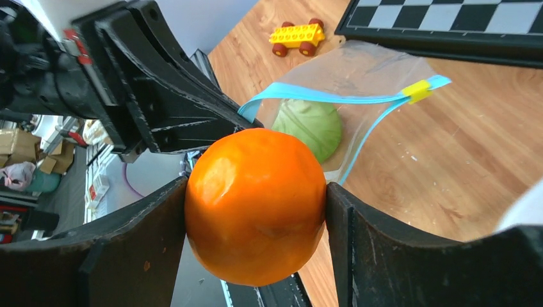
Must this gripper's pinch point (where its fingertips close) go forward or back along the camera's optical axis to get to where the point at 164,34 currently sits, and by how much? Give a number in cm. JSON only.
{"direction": "forward", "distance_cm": 3.7}

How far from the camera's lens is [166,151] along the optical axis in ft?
0.699

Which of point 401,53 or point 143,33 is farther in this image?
point 401,53

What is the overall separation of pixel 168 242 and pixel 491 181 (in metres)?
0.325

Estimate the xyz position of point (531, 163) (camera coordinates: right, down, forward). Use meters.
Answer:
(0.261, 0.011, 0.271)

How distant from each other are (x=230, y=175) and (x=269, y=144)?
23mm

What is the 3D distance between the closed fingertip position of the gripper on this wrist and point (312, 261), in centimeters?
26.7

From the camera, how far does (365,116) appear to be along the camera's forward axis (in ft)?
1.287

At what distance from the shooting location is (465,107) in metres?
0.321

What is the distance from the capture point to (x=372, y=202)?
1.145 ft

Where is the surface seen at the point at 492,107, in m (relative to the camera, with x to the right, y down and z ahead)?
(0.250, -0.050, 0.305)

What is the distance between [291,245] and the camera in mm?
119

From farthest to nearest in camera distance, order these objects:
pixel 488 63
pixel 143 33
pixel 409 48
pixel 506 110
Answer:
pixel 409 48
pixel 488 63
pixel 506 110
pixel 143 33

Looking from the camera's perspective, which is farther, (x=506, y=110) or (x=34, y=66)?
(x=506, y=110)

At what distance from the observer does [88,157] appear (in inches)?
38.07

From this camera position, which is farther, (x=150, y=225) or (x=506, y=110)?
(x=506, y=110)

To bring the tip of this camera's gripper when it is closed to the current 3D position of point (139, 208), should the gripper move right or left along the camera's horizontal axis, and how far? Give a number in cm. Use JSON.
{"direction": "left", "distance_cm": 4.1}

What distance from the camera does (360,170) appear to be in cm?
37.2

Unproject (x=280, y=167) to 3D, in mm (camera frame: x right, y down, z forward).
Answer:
(5, 7, 119)

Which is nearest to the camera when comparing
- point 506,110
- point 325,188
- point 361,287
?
point 361,287

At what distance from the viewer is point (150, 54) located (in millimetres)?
171

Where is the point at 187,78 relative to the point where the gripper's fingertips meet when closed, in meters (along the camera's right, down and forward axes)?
(-0.050, -0.068, 0.040)

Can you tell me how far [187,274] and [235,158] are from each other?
0.461 metres

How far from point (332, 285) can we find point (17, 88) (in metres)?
0.371

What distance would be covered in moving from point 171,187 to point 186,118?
0.278 ft

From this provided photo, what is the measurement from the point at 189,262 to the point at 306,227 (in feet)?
1.485

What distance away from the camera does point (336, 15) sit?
0.486 meters
